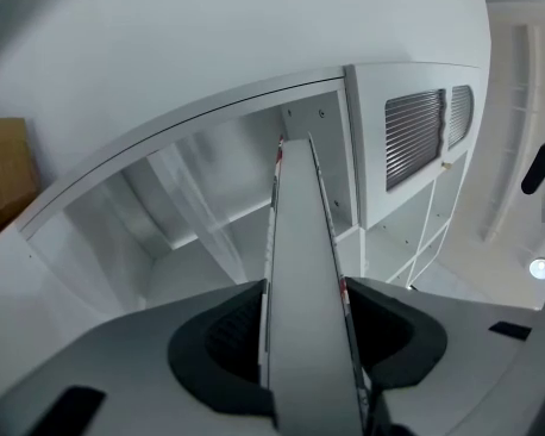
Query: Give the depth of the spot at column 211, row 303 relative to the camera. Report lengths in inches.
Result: The spot at column 211, row 303 sits about 2.8in away.
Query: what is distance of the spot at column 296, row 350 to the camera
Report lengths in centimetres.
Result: Close to 6.9cm.
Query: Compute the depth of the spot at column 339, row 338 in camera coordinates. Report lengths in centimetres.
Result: Maybe 6.7cm.
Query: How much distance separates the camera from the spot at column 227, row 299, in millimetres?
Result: The depth is 74mm.
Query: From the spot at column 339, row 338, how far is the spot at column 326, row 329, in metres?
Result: approx 0.007m
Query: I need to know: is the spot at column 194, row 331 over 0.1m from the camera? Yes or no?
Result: No
